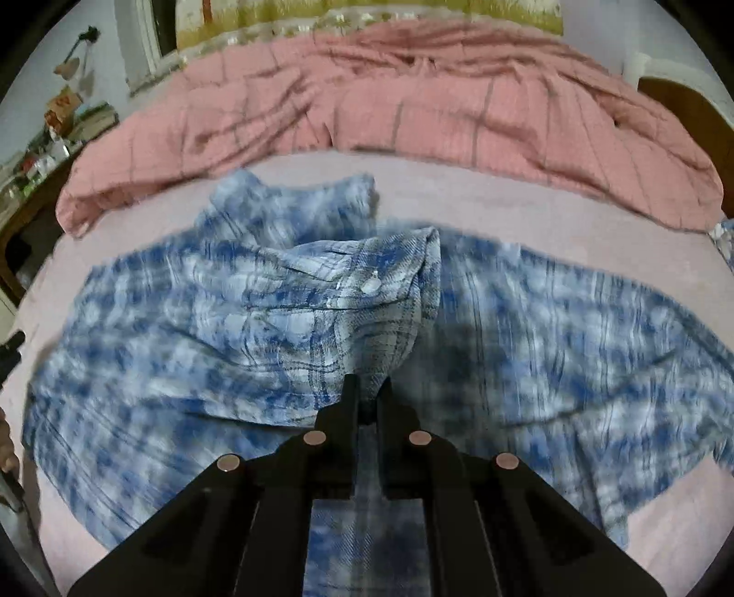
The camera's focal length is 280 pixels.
1. For the spot at pixel column 516, row 214 and the spot at pixel column 445, row 250, which is farther from the camera? Answer in a sentence.
That's the spot at pixel column 516, row 214.
2. For the spot at pixel column 400, row 142 and the spot at pixel column 592, row 316, which is farther from the camera? Answer in a sentence.
That's the spot at pixel column 400, row 142.
3. For the spot at pixel column 213, row 428 and the spot at pixel column 160, row 173, which is farther from the camera? Answer in a sentence.
That's the spot at pixel column 160, row 173.
4. How far off is the spot at pixel column 503, row 295 from whoever took this picture? Tell me briefly.
Depth: 20.8 cm.
